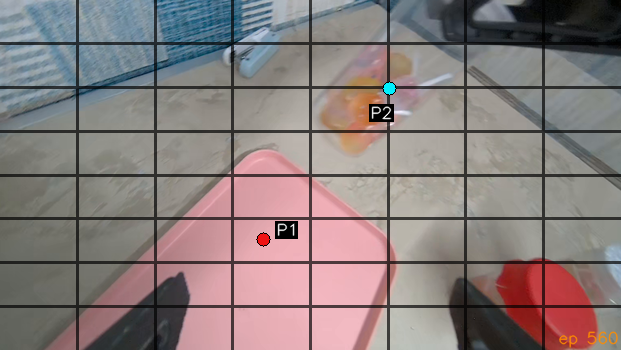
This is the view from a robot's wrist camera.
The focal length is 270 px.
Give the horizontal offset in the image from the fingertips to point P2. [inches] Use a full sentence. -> To line the gripper up with point P2, it needs to move 1.8 inches right.
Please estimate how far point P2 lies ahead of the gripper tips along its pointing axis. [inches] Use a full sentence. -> Counting only the direction the gripper points, point P2 is ahead of the jaw tips by 4.3 inches.
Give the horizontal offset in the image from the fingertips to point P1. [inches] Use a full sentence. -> Relative to the jaws, the side-to-side position of point P1 is 2.4 inches left.
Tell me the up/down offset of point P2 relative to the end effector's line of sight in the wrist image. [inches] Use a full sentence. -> The up/down move of the end effector in its own frame that lines it up with point P2 is 1.4 inches up.
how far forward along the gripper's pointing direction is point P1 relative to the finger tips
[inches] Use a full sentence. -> The approach depth from the fingertips to point P1 is about 6.3 inches.
